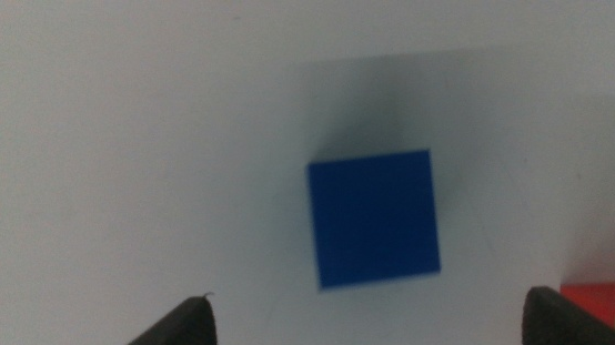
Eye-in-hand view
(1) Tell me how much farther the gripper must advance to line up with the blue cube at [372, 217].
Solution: Around 0.083 metres.
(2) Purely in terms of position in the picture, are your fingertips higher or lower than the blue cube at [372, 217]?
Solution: Lower.
